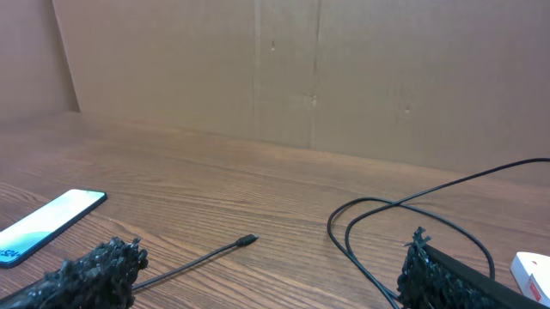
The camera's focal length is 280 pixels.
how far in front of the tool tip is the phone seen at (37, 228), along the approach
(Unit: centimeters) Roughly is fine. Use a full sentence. The forward offset of the phone seen at (37, 228) from the gripper's fingertips along the gripper's axis is 23 cm.
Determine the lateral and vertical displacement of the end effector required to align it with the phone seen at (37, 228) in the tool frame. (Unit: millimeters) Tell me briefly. You'd move 328 mm to the left and 183 mm down.
